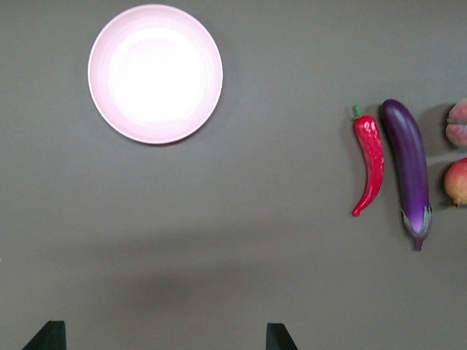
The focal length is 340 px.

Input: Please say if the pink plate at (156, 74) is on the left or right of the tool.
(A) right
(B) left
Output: B
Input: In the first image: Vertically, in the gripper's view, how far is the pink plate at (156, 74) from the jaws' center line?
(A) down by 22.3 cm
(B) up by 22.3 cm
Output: B
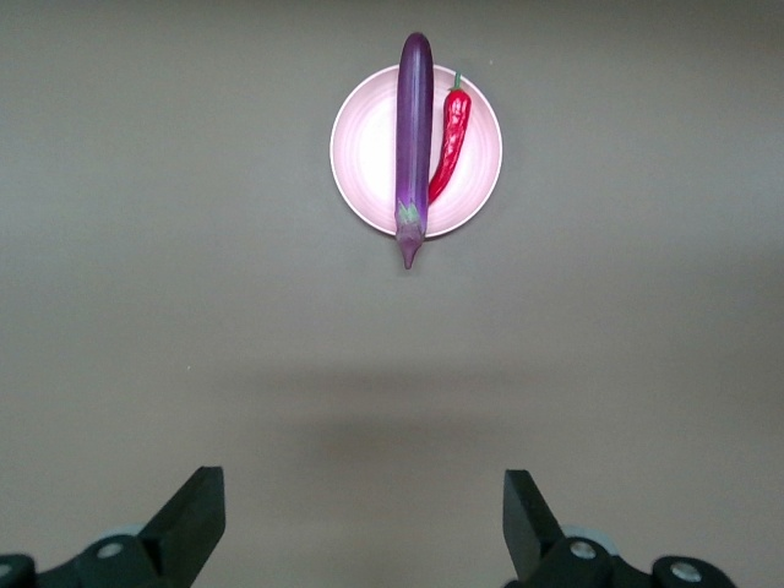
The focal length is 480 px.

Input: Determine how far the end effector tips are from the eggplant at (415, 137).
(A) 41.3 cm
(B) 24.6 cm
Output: A
